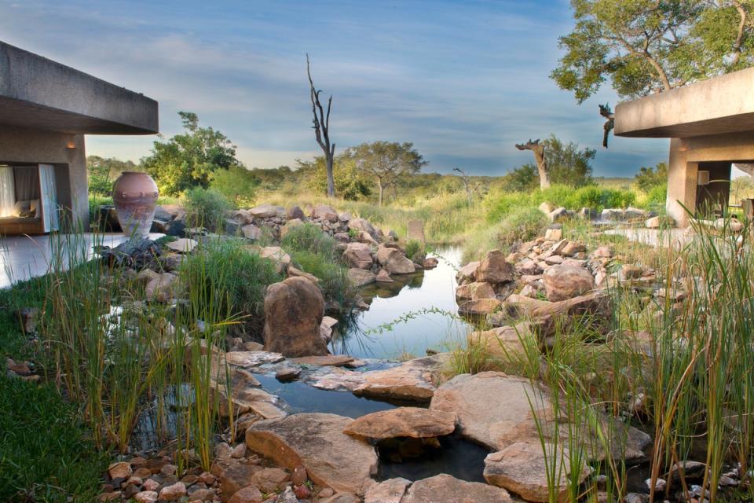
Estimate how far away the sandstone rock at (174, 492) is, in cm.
202.3
